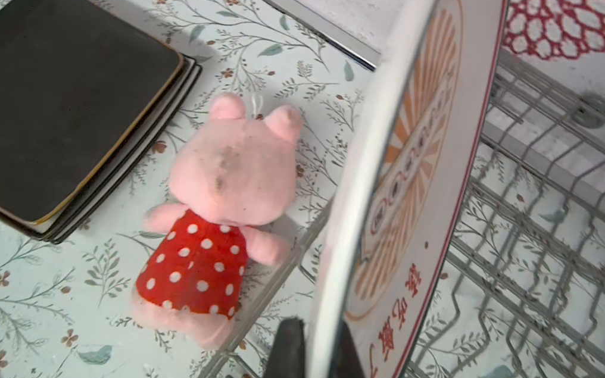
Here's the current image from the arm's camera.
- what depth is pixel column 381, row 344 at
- ~16.5 centimeters
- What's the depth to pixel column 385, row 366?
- ~17.0 centimeters
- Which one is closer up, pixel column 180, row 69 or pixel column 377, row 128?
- pixel column 377, row 128
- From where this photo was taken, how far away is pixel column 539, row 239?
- ~41.9 centimeters
